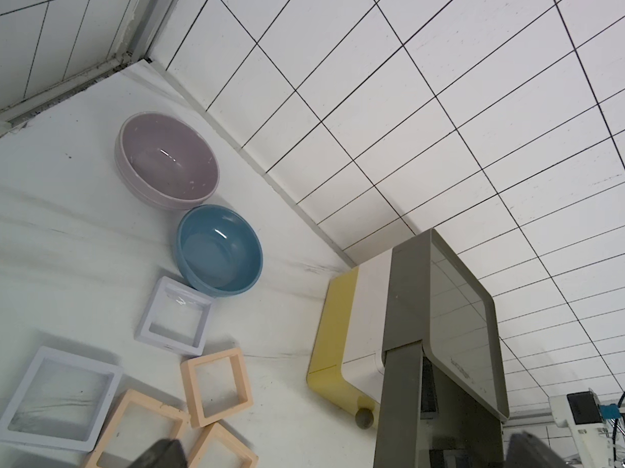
Would the blue bowl at [216, 247] be left of centre in a horizontally flipped copy of this image?
no
Would someone who claims the blue bowl at [216, 247] lies right of the image centre be mistaken?
yes
